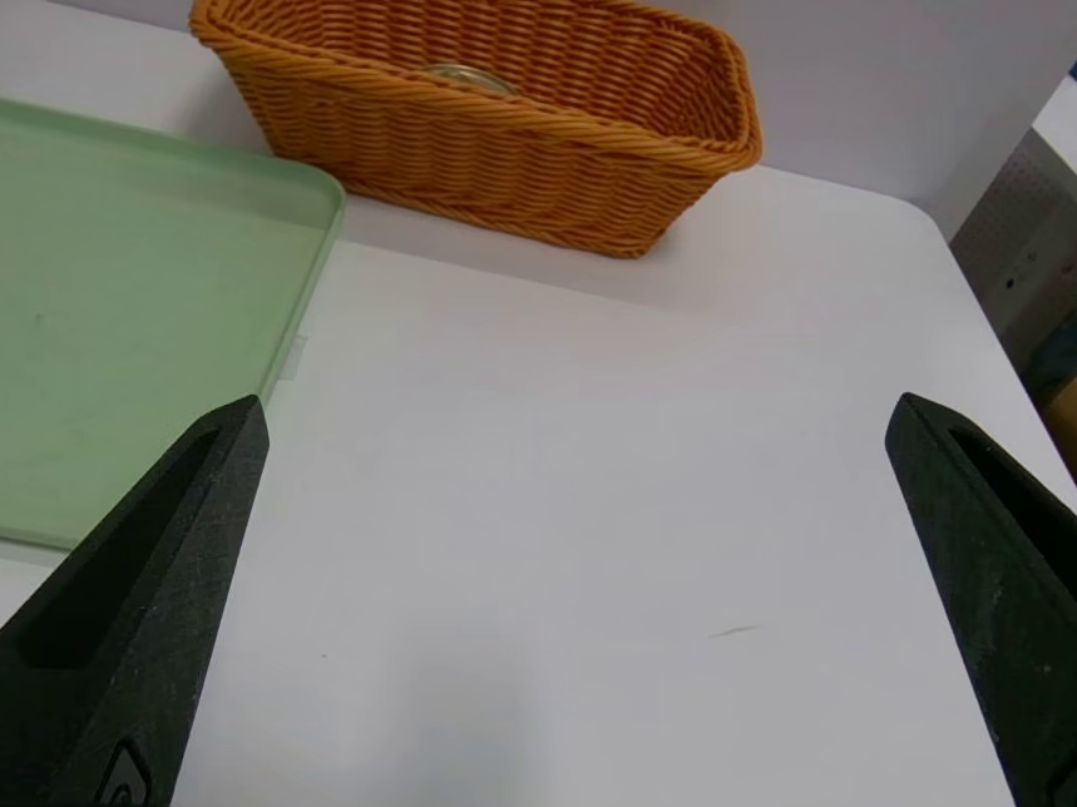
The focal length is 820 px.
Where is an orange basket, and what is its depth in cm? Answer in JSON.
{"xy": [573, 161], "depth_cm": 41.0}
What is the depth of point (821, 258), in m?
0.519
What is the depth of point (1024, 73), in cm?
53.5
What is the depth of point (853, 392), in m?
0.430
